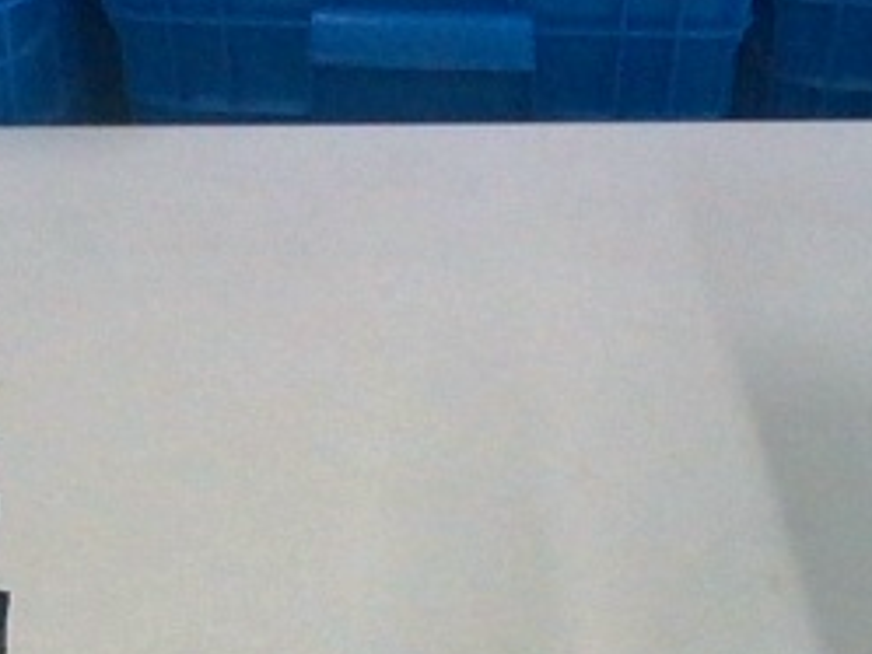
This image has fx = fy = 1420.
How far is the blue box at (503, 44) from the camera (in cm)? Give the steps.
Actual size ≈ 28.9 cm
Opposite edges: (119, 36), (738, 49)
Size in the image = √((738 - 119)² + (49 - 36)²) = 619 px
Distance from the camera = focal length · actual size / size in the image = 1420 · 28.9 / 619 = 66.3 cm
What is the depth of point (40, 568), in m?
0.41
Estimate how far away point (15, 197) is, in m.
0.57
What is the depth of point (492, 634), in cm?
38.5
